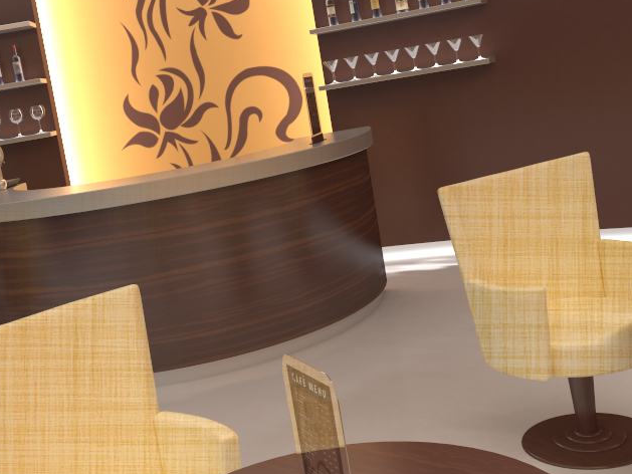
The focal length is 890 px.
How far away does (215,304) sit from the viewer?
15.5ft

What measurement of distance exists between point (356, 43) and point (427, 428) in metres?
3.73

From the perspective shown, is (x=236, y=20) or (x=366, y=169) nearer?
(x=366, y=169)

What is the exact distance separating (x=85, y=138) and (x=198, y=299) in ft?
11.9

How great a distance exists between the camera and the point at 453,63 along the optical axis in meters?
6.40

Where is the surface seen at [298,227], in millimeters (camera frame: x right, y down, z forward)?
(-96, -54, 4937)

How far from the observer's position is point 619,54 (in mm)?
6091

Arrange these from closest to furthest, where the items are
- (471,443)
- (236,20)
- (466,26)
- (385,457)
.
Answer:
1. (385,457)
2. (471,443)
3. (466,26)
4. (236,20)

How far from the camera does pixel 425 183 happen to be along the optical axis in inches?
268

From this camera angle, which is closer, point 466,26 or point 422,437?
point 422,437

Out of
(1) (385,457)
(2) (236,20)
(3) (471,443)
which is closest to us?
(1) (385,457)

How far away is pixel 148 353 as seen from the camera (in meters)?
2.38

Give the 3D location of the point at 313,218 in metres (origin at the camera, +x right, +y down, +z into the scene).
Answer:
(-0.01, -0.11, 5.01)

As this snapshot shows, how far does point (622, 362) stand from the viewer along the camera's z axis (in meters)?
3.08

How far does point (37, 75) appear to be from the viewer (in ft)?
22.7

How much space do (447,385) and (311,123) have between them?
5.95 feet

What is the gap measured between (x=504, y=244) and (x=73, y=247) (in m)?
2.27

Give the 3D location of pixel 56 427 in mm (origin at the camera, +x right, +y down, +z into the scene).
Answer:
(-679, 498, 2327)

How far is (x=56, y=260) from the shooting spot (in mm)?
4659

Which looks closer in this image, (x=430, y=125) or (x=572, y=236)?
(x=572, y=236)

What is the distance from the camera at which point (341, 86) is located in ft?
21.5

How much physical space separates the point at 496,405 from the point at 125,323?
2026mm

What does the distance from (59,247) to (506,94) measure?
3.45 meters
